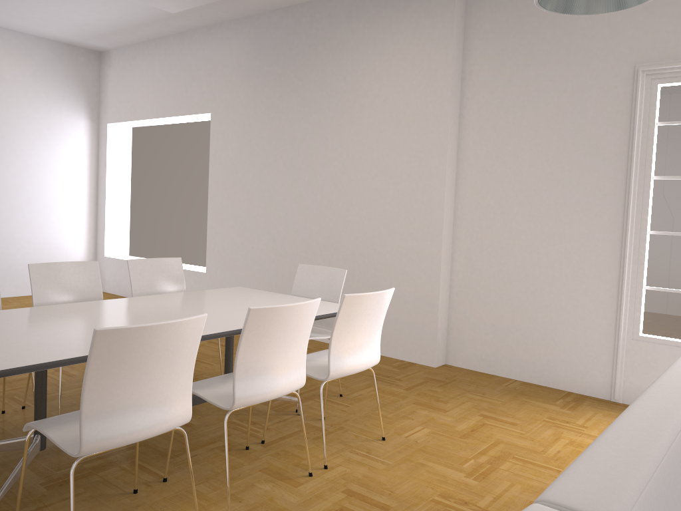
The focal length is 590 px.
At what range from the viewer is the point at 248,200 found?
6713 millimetres

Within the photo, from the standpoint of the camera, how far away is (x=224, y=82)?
6.94 meters

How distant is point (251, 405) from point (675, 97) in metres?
3.67

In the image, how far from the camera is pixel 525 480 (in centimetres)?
307

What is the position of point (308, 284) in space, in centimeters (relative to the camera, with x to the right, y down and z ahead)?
(-25, 32, 451)

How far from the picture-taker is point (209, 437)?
3451 millimetres

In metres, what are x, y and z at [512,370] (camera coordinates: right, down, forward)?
(1.45, 1.08, 4.99)

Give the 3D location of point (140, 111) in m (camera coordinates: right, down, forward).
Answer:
(-2.72, -1.79, 8.01)

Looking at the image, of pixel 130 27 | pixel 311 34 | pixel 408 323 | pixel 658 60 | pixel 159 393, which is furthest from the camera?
pixel 130 27

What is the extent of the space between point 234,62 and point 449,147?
3.02 meters

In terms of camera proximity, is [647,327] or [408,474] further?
[647,327]

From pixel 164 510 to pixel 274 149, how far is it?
442 cm

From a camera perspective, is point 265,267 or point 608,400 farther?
point 265,267

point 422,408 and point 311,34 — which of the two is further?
point 311,34

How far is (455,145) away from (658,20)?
5.81 ft

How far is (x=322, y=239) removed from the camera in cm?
603

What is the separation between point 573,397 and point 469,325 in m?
1.05

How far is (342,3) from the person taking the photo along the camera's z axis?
19.1 ft

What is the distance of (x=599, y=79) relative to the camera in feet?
14.8

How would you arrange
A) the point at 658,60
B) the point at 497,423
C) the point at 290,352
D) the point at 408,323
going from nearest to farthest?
1. the point at 290,352
2. the point at 497,423
3. the point at 658,60
4. the point at 408,323

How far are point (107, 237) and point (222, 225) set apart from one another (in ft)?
8.59

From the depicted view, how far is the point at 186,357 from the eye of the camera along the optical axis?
7.68 ft

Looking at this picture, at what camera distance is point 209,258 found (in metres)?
7.16
